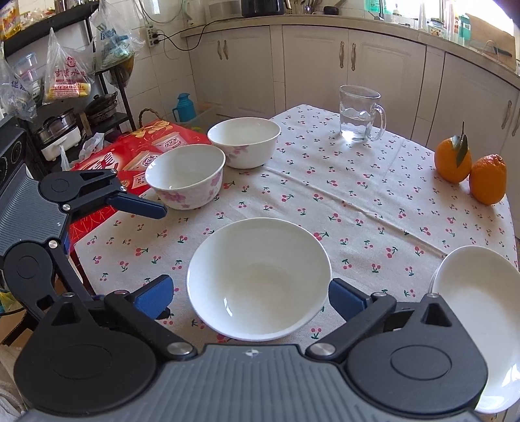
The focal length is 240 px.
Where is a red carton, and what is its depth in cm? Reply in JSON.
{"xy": [132, 153], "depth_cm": 51.4}
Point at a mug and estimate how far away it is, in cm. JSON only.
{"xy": [358, 106], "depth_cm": 36.3}
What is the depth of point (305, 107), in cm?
55.1
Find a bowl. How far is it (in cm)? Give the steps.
Position in the image: (255, 148)
Edge pixels: (211, 142), (275, 142)
Size in pixels = 275 - 211 = 64 px
Actual size ~ 9.0 cm
Distance from the camera = focal length * actual size / size in pixels = 240 * 9.0 / 64 = 33.8 cm
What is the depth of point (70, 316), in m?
0.07
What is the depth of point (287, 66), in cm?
112.0
